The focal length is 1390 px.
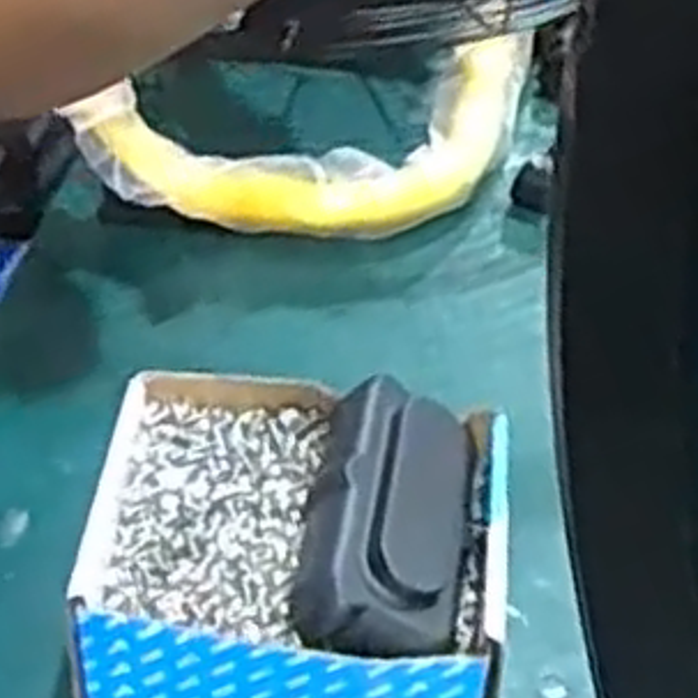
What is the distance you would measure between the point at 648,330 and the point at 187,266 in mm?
371

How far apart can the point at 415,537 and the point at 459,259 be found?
0.254 m

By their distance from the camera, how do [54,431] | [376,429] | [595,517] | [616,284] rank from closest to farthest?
[616,284]
[595,517]
[376,429]
[54,431]

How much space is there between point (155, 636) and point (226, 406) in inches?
4.02

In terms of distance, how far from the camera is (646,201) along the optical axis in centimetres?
26.8

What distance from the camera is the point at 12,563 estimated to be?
51.1 cm

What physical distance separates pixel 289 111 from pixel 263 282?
13.7cm

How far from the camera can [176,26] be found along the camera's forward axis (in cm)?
30.2

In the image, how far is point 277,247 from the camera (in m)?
0.649

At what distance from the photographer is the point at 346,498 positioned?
0.429m

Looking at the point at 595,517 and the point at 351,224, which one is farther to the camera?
the point at 351,224

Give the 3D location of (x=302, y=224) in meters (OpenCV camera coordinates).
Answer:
(-0.022, -0.058, 0.650)

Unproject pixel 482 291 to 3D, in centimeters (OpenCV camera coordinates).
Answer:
(6.1, -2.6, 64.1)

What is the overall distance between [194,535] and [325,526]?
5.4 centimetres

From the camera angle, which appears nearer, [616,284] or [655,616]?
[616,284]

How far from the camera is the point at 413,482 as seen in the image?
1.446 feet

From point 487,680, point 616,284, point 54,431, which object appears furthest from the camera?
point 54,431

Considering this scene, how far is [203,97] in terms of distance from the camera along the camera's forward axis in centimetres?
73.3

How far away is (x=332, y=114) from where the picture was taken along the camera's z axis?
748 mm

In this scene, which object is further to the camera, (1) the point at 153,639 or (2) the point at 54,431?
(2) the point at 54,431

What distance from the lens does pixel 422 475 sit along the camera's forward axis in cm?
44.5

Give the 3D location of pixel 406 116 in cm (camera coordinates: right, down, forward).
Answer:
(3.0, -12.4, 75.1)

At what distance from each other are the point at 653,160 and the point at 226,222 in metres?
0.405
